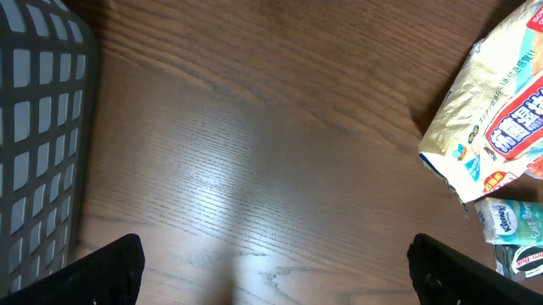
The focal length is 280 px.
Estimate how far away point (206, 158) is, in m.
0.316
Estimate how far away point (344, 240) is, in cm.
35.6
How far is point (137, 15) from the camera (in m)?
0.270
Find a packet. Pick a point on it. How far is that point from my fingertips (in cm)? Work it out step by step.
Where the fingertips would meet: at (270, 250), depth ≈ 9.5 cm
Packet: at (510, 217), depth ≈ 31.7 cm
Forward = object depth - fingertip depth = 31.7 - 9.5 = 22.2 cm
Right of the fingertips ≈ 27.7 cm
Down from the fingertips ≈ 4.1 cm
Straight-line distance = √(forward² + right² + down²) = √(22.2² + 27.7² + 4.1²) = 35.7 cm
